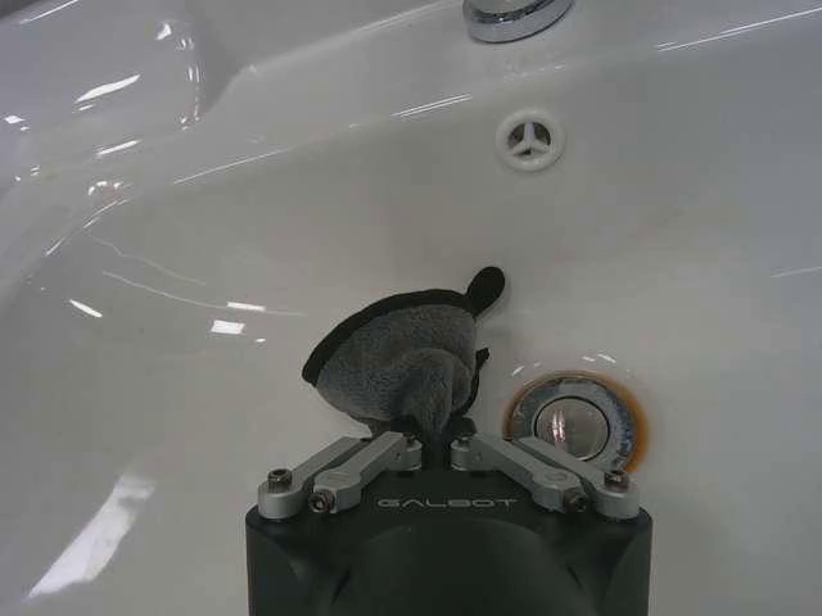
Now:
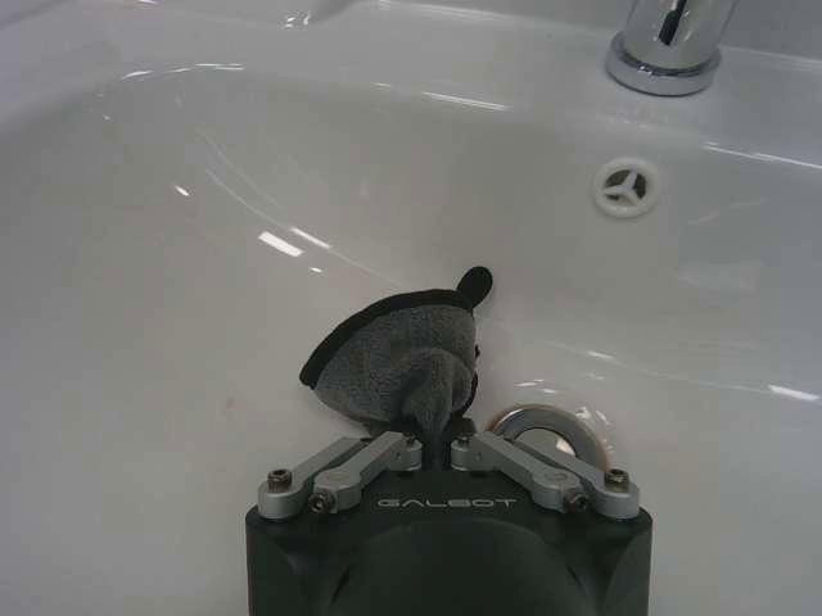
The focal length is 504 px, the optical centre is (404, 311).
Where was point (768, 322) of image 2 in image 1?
[739, 207]
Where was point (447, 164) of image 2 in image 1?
[360, 193]
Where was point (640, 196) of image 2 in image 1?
[548, 143]
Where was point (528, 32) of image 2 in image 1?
[389, 32]
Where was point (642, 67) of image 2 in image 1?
[501, 18]
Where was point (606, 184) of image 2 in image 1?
[510, 145]
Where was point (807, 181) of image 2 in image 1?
[703, 55]
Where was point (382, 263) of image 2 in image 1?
[348, 306]
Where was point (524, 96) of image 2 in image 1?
[400, 98]
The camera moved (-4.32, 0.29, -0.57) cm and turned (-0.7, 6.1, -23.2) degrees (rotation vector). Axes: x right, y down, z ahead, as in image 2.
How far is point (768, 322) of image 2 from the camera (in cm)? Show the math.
Same point in image 1: (739, 207)
Lens distortion: small
Corrected for the turn = (739, 207) rotated by (0.7, -6.1, 23.2) degrees = (682, 329)
Parallax in x = 682 − 768 = -86 px
Pixels from centre = 682 − 404 = 278 px
Depth = (focal length × move right − pixels from centre × move ahead) ÷ parallax = (504 × (-4.32) − 278 × (-0.57)) ÷ (-86) = (-2177.28 − (-158.46)) ÷ (-86) = -2018.82 ÷ (-86) = 23.5 cm
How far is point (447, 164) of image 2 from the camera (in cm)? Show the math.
Same point in image 1: (360, 193)
Lens distortion: small
Corrected for the turn = (360, 193) rotated by (0.7, -6.1, 23.2) degrees = (359, 167)
Parallax in x = 359 − 447 = -88 px
Pixels from centre = 359 − 404 = -45 px
Depth = (focal length × move right − pixels from centre × move ahead) ÷ parallax = (504 × (-4.32) − (-45) × (-0.57)) ÷ (-88) = (-2177.28 − 25.65) ÷ (-88) = -2202.93 ÷ (-88) = 25.0 cm
